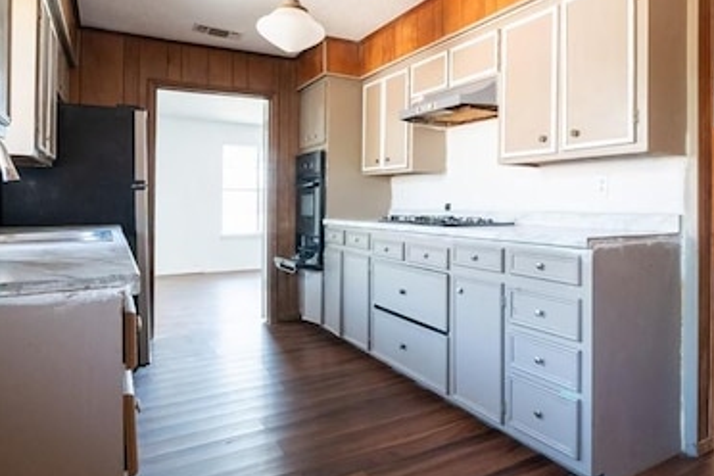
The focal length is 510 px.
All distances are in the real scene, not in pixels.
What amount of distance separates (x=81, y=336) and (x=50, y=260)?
0.47 meters

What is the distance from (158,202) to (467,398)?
6.67 m

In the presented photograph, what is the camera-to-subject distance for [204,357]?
3888mm

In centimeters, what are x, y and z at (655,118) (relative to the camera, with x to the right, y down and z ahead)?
(130, -52, 202)

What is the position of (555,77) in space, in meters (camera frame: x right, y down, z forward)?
(1.03, -0.83, 2.44)

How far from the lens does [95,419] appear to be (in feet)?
3.81

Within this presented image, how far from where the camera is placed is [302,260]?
15.4 ft

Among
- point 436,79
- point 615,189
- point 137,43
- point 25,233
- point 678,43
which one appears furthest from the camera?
point 137,43

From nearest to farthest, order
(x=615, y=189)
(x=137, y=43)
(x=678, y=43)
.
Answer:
(x=678, y=43) < (x=615, y=189) < (x=137, y=43)

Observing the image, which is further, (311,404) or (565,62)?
(311,404)

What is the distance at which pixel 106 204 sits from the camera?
3588 mm

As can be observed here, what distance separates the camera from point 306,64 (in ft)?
16.0

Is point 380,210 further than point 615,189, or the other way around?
point 380,210

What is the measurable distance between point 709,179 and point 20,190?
3824mm

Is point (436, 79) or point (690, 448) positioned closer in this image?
point (690, 448)

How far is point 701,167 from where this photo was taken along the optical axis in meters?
2.08

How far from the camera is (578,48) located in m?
2.29

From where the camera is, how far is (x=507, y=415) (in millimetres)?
2409

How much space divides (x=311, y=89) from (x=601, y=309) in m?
3.61

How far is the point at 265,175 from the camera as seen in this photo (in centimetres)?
503

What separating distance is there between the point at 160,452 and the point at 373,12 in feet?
10.2

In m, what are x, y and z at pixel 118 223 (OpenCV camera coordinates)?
(-1.55, -0.12, 3.62)

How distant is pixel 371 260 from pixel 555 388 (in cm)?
178
